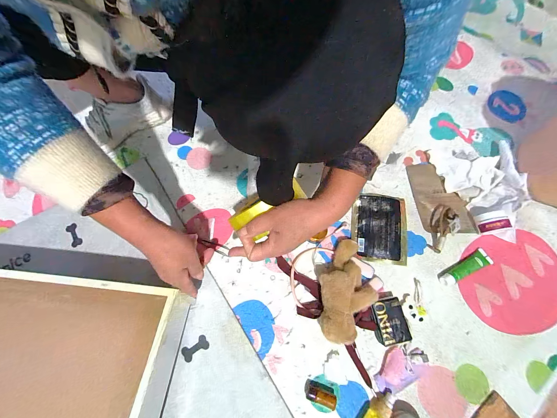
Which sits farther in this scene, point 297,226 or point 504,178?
point 504,178

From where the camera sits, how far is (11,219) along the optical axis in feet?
1.696

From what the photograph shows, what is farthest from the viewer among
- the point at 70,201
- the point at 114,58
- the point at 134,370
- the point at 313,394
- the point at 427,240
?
the point at 427,240

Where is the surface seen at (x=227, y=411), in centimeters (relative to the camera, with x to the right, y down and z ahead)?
(-8.5, 33.4, 39.0)

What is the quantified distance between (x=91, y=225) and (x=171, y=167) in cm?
21.0

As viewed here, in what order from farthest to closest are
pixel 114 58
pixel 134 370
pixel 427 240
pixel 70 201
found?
pixel 427 240, pixel 134 370, pixel 70 201, pixel 114 58

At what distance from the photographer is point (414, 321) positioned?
0.444 meters

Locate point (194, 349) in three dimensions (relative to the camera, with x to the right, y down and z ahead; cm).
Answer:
(-14.9, 24.9, 41.8)

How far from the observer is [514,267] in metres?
0.490

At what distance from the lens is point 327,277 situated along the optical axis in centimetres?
42.7

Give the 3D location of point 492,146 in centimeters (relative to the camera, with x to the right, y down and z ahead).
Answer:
(52.3, -15.3, 57.6)

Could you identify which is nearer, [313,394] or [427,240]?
[313,394]

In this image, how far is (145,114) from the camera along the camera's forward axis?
0.574 m

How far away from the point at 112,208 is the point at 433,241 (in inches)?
22.44

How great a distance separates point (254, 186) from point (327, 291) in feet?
0.822

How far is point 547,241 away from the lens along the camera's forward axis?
0.521 metres

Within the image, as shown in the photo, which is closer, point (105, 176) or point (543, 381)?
point (105, 176)

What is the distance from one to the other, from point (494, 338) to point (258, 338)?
439 mm

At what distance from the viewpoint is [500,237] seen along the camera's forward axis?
505mm

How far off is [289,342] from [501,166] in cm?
60.7

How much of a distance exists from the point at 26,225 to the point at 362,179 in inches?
27.14

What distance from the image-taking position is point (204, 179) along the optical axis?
55.8cm

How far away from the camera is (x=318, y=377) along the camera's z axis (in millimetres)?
408
